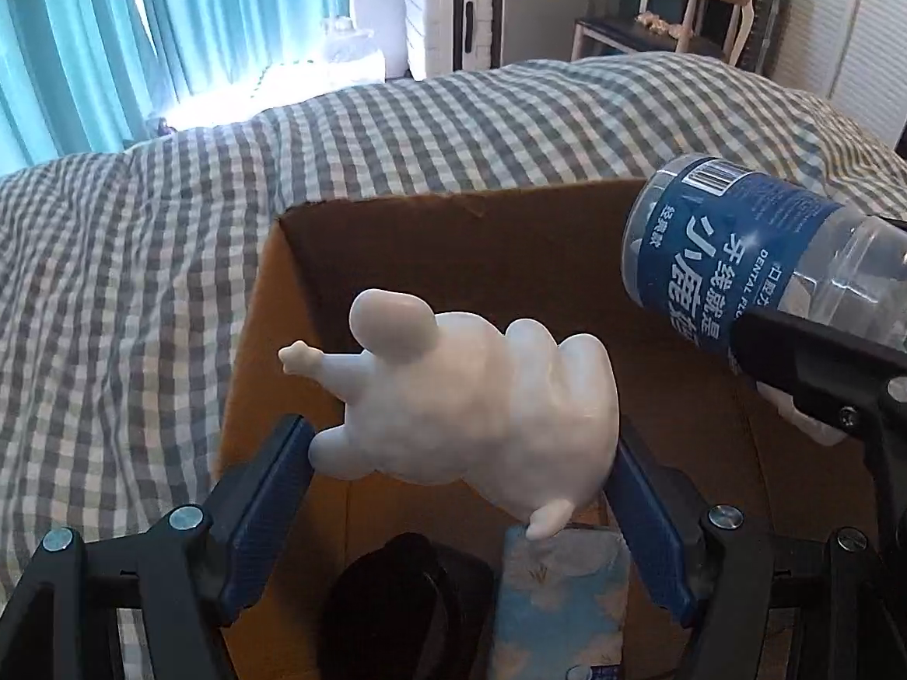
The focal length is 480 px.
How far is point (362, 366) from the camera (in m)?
0.095
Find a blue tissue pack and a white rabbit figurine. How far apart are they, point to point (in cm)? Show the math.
Blue tissue pack: pixel (557, 614), depth ≈ 15.0 cm
White rabbit figurine: pixel (472, 402), depth ≈ 9.3 cm
Difference across the image ≈ 10.5 cm
Depth difference = 15.0 - 9.3 = 5.7 cm
Total distance = √(difference across the image² + depth difference²) = √(10.5² + 5.7²) = 11.9 cm
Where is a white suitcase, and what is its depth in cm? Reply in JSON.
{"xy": [449, 8], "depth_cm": 154.2}
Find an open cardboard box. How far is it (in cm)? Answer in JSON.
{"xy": [442, 232], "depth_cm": 17.6}
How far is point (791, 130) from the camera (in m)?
0.284
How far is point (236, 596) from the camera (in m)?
0.061
